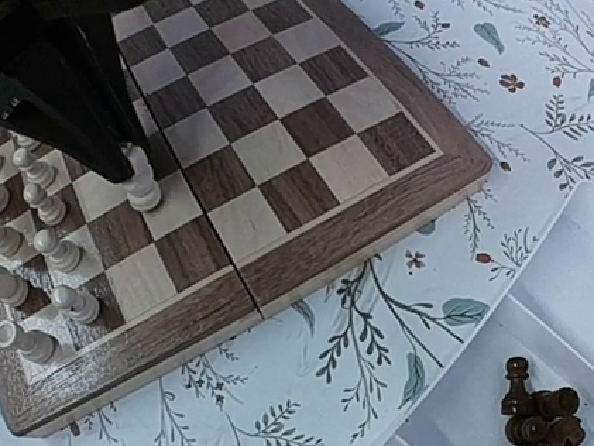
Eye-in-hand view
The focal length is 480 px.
Prompt: How far off is point <14, 192> from whoever took this picture? Reply in plain English.
Response: Point <14, 192> sits about 9.9 inches away.

Prompt: How far off is point <381, 6> from whoever took this picture? Reply in plain English.
Response: Point <381, 6> sits about 12.9 inches away.

Prompt: How far off is point <209, 10> from whoever took this picture? Reply in plain English.
Response: Point <209, 10> sits about 11.8 inches away.

Prompt: How far off is point <171, 153> from whoever took this picture? Reply in plain English.
Response: Point <171, 153> sits about 9.9 inches away.

